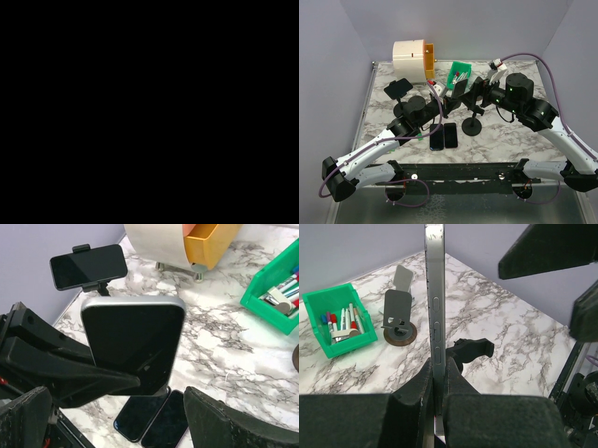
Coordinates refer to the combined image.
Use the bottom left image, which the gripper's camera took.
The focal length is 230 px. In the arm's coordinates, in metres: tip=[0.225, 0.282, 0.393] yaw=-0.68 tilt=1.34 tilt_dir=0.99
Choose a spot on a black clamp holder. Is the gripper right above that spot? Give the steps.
Black clamp holder: at (81, 247)
Going straight down, the gripper lands at: (198, 446)
Gap right in the image ~ -0.136 m
Gap up in the image ~ 0.356 m
Image right, in the arm's axes = (cos(yaw), sin(yaw)) = (cos(-0.68), sin(-0.68)) = (0.778, -0.629)
Image up, in the arm's axes = (-sin(yaw), cos(yaw)) = (0.629, 0.778)
Move = gap right * image right + gap up * image up = -0.136 * (0.778, -0.629) + 0.356 * (0.629, 0.778) = (0.118, 0.363) m
Target = tip + move = (0.225, 0.282) + (0.118, 0.363) = (0.343, 0.645) m
Length of the move = sqrt(0.118**2 + 0.363**2) = 0.382 m
Lined up (within 0.02 m)? 0.382 >= 0.02, so no
